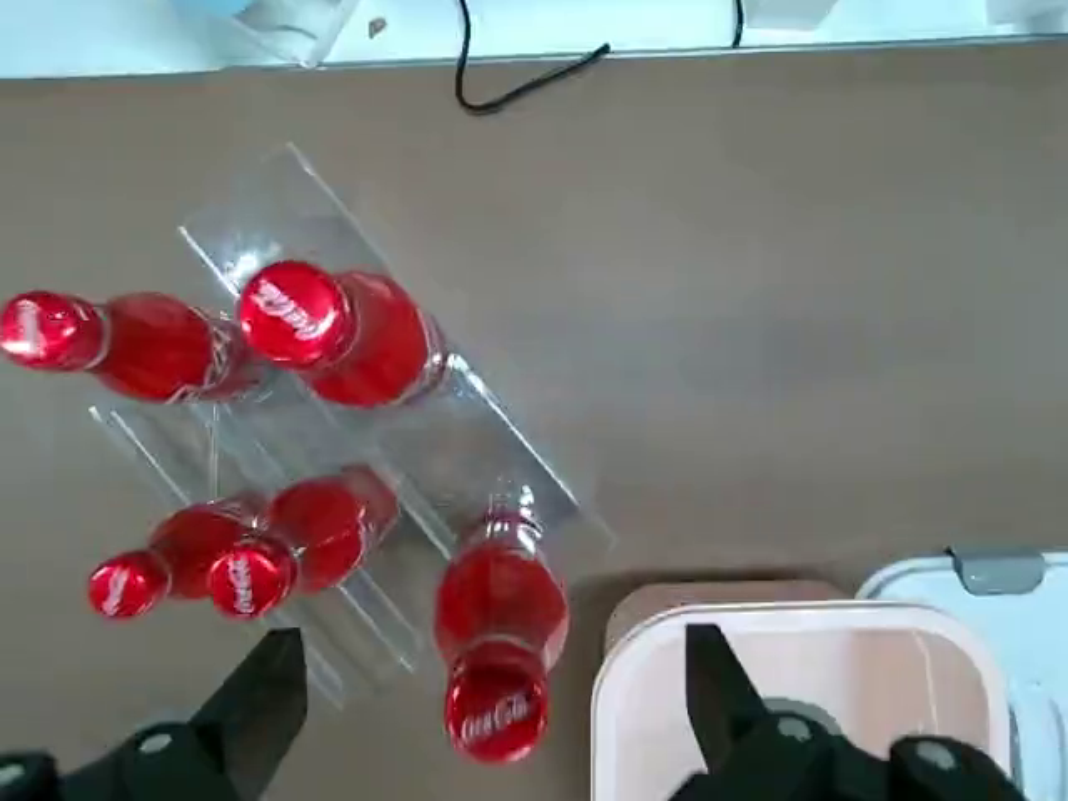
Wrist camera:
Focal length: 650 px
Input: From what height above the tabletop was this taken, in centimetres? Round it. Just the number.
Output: 50
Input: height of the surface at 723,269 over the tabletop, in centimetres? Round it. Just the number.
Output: 0
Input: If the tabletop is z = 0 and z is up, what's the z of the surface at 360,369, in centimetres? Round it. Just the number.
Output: 27
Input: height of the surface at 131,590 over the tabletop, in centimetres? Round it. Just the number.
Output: 21
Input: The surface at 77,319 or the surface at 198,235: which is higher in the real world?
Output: surface at 77,319
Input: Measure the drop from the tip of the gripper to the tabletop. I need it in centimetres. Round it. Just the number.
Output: 34
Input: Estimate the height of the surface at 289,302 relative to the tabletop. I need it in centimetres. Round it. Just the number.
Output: 33
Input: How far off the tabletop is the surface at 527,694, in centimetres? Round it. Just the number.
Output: 33
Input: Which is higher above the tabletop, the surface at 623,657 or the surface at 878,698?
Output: surface at 623,657
